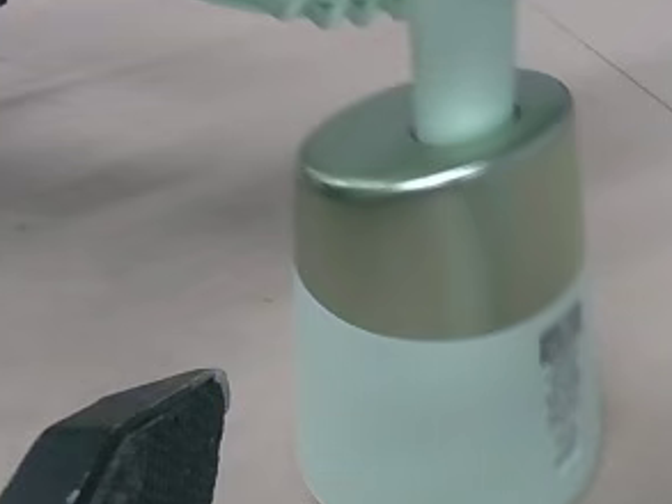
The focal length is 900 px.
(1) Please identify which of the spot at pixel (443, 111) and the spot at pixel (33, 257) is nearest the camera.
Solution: spot at pixel (443, 111)
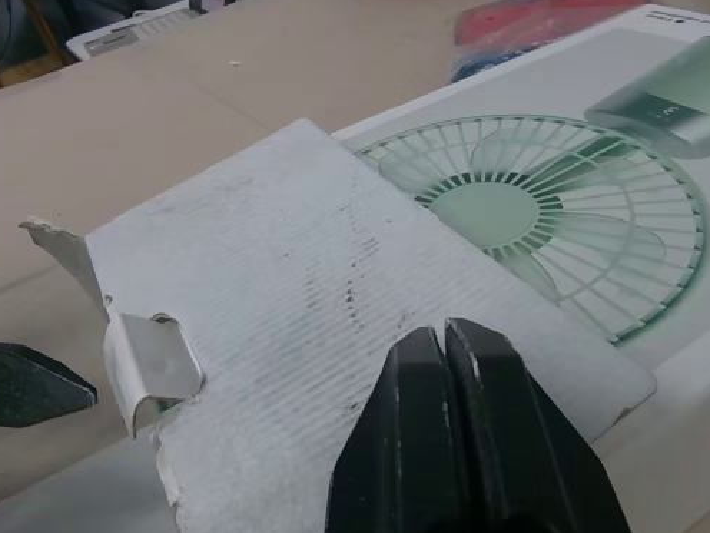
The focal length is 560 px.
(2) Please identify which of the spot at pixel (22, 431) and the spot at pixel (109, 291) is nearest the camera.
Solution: spot at pixel (109, 291)
